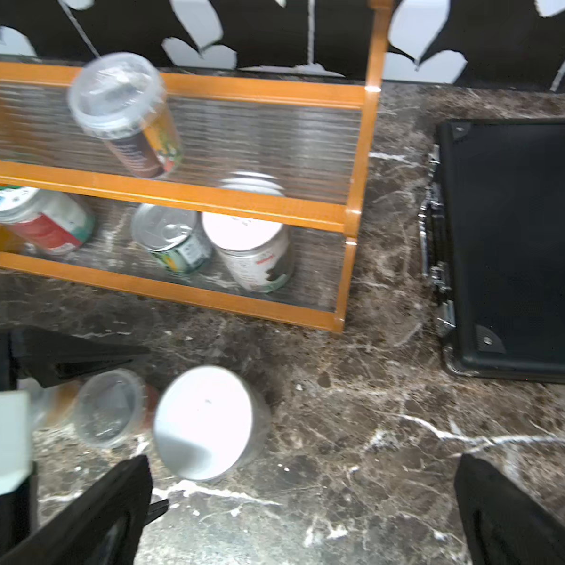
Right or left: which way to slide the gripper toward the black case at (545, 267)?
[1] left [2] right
2
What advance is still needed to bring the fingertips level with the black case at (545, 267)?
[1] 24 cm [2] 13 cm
1
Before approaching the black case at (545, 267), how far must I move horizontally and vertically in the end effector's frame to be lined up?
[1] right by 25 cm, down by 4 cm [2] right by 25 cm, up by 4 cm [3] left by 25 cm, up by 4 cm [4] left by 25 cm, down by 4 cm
1
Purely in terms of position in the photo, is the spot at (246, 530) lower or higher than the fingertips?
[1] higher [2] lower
2
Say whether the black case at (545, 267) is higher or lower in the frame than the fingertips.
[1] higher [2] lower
1
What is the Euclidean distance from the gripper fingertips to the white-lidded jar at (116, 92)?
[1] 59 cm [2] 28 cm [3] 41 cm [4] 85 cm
2
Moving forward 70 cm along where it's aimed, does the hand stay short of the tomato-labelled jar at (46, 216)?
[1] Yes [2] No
2
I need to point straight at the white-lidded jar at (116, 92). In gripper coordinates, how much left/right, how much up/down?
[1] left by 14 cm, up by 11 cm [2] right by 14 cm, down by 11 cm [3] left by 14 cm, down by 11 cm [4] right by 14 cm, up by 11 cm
1
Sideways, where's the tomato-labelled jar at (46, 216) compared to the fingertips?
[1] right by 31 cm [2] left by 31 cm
2
